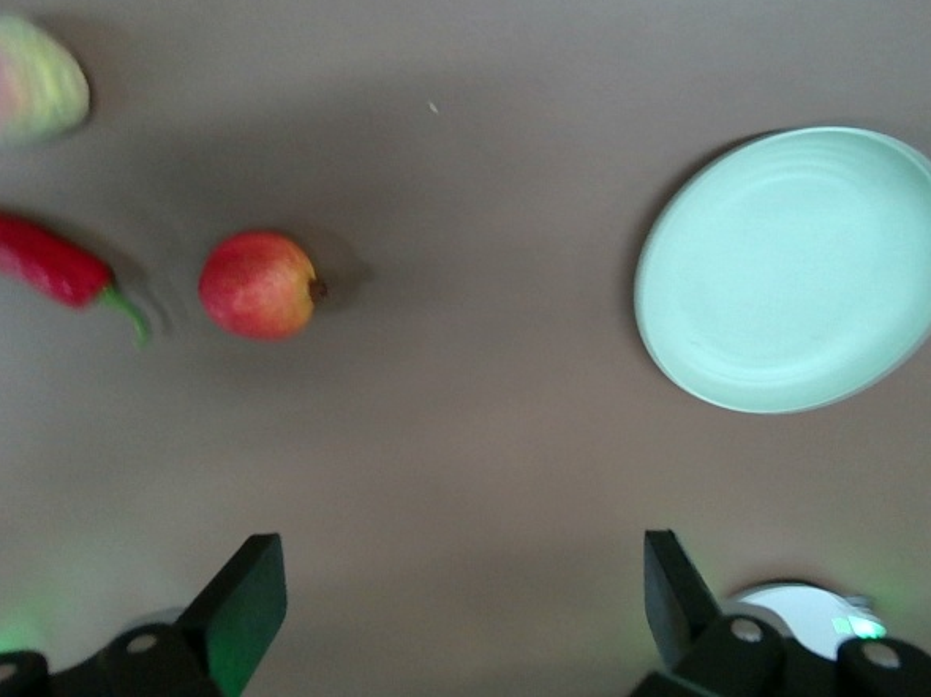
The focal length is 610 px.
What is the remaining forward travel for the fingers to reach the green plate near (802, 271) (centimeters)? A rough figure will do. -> 30 cm along the approach axis.
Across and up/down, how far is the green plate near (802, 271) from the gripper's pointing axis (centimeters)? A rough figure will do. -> Move the gripper 24 cm to the right and 6 cm up.
